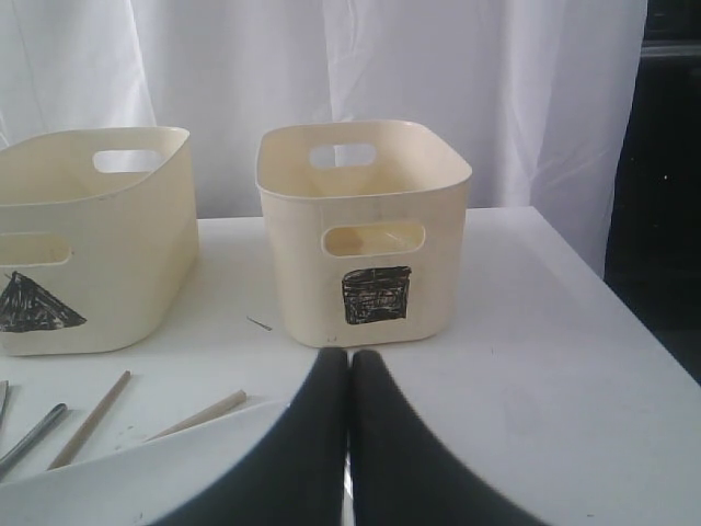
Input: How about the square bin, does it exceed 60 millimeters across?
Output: Yes
